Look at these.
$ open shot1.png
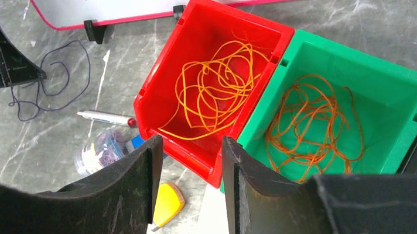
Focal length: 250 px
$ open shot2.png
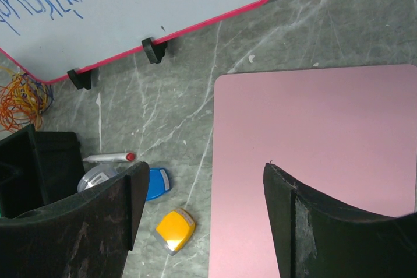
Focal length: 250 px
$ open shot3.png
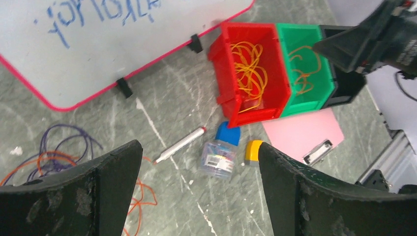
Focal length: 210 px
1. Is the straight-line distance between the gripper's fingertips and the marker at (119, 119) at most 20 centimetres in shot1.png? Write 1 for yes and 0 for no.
0
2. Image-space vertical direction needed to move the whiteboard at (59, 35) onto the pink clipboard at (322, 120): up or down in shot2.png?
down
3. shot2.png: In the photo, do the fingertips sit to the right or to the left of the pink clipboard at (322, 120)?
left
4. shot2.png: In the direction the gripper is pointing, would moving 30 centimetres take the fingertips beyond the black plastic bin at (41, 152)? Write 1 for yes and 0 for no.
1
